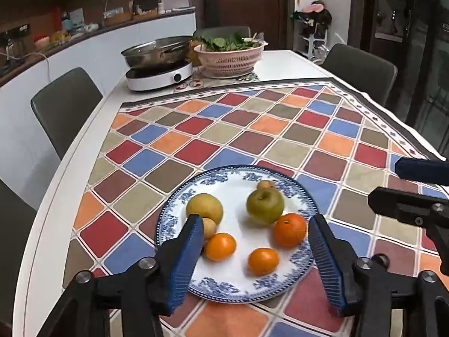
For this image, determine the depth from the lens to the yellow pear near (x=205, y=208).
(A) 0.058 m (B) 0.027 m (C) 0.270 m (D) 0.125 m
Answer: C
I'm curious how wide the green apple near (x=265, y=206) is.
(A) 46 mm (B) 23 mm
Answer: A
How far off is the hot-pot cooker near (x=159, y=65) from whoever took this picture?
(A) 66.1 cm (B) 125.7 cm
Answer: A
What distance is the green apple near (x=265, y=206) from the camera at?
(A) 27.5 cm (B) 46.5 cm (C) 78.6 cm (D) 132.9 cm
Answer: A
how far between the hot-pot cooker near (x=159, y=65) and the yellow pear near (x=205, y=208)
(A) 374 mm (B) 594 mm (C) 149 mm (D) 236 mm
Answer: B
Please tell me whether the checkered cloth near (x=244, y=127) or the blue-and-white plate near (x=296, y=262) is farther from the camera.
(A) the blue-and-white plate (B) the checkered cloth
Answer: B
